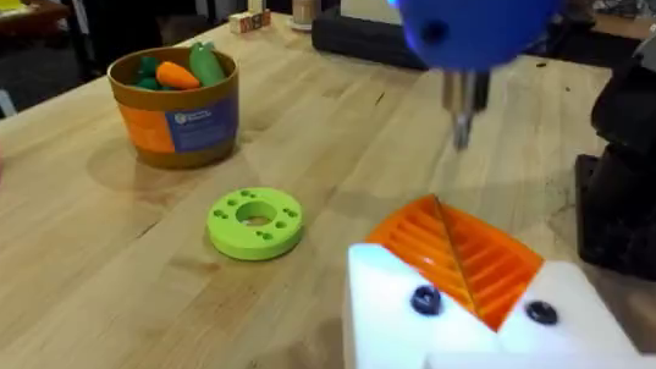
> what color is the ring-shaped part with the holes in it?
It's lime green.
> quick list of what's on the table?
green ring with holes, tub of toy vegetables, small lettered blocks, some black equipment
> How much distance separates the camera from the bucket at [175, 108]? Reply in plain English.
Close to 45.2 cm.
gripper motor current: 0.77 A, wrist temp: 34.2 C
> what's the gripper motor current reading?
0.77 A
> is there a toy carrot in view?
Yes, there's an orange toy carrot in the tub.
